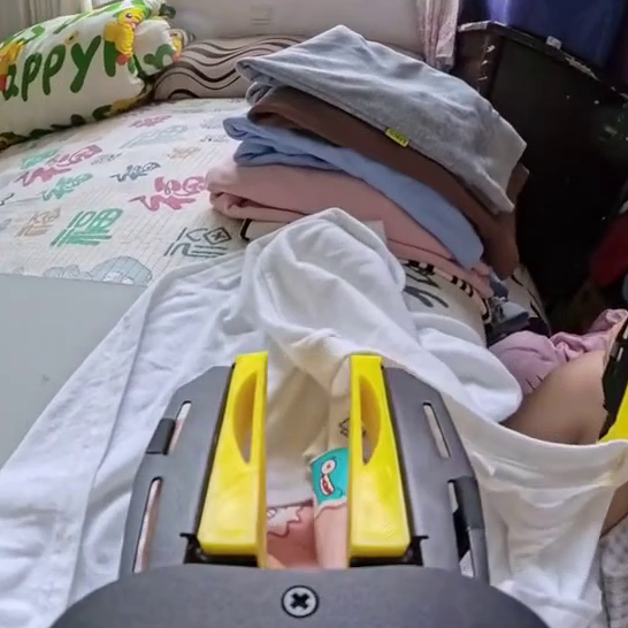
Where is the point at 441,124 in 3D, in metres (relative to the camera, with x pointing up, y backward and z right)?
(0.239, -0.355, 0.158)

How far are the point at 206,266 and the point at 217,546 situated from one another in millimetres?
292

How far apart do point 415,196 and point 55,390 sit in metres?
0.41

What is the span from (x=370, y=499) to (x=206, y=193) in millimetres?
502

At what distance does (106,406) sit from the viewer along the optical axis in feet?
0.67

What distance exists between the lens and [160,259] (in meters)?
0.36

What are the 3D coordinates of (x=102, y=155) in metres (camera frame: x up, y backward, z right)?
(0.385, -0.624, -0.490)

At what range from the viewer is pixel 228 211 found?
409 mm

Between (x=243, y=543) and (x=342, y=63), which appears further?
(x=342, y=63)

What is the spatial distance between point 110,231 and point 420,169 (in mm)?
415

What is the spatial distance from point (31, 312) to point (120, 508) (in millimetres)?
239

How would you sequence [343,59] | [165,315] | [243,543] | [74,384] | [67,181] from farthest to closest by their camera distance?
1. [67,181]
2. [343,59]
3. [165,315]
4. [74,384]
5. [243,543]

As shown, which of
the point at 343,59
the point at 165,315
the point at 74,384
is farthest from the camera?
the point at 343,59

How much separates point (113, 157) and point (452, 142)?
0.69 metres

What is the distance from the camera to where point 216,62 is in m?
1.00

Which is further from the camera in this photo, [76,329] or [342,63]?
[342,63]

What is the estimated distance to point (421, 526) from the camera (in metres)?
0.06

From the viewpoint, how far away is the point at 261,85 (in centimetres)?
37.0

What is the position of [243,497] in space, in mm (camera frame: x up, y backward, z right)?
(-42, -65, -16)

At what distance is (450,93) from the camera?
39.7cm

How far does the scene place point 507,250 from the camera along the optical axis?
0.41 meters

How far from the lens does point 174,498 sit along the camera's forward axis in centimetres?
6.3

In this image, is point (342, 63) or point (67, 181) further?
point (67, 181)
